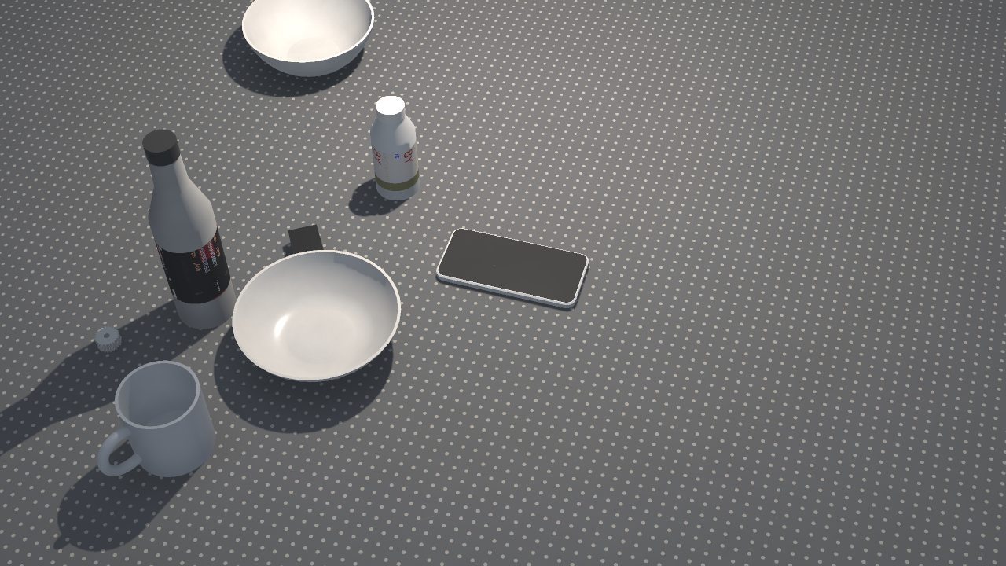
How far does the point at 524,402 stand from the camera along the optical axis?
1.219 metres

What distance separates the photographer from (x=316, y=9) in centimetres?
158.0

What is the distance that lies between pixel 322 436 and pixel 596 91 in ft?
1.854

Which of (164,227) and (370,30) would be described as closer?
(164,227)

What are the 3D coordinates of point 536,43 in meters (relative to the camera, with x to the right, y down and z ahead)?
(0.041, -0.297, 1.572)

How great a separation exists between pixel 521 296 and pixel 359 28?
0.458m

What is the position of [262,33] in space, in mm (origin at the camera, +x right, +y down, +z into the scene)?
(-294, -305, 1548)

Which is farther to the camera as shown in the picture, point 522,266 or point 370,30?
point 370,30

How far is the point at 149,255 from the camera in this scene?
4.416 feet

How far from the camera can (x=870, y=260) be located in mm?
1335

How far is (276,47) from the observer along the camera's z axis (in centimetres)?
155.6

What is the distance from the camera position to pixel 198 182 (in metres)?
1.417

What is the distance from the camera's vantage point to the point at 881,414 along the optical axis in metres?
1.207

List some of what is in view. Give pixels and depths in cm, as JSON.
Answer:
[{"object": "bowl", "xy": [316, 315], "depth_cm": 128.6}]

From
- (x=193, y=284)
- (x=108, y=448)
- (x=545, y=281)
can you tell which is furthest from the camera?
(x=545, y=281)

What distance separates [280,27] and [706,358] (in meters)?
0.693

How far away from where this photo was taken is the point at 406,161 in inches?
53.45

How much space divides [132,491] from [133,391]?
92 mm
